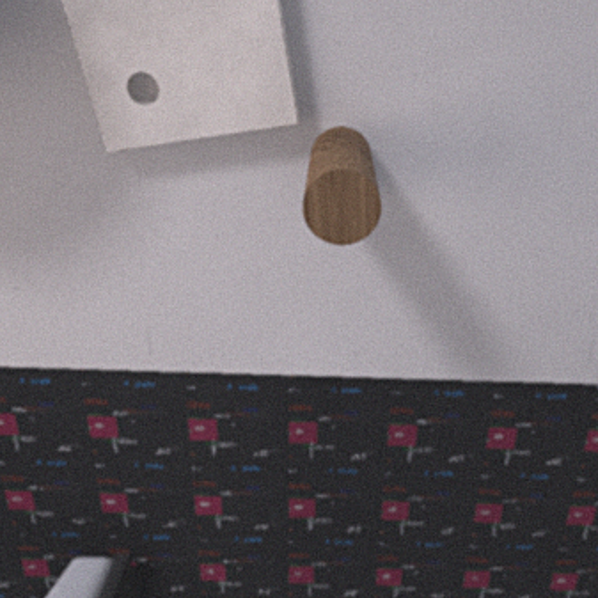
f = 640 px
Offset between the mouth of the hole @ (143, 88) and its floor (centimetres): 1.0
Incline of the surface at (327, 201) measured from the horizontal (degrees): 0
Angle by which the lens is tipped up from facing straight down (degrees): 27
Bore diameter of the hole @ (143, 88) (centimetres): 1.6
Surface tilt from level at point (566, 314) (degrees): 0
